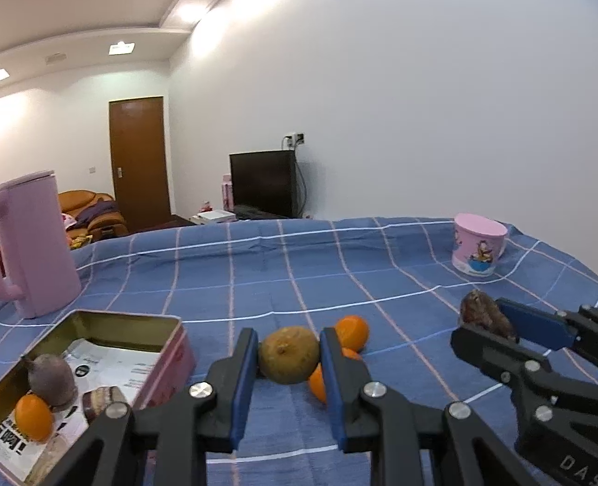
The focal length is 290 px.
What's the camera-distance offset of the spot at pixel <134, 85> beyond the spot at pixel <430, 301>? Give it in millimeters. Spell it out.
Two thousand nine hundred thirty-seven millimetres

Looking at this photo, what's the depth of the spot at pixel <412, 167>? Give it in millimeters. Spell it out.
One thousand one hundred ninety-six millimetres

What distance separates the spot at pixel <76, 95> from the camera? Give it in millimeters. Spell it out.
Two thousand six hundred ninety-three millimetres

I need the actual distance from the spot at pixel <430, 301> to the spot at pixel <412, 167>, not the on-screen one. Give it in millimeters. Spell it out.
One thousand twenty-three millimetres

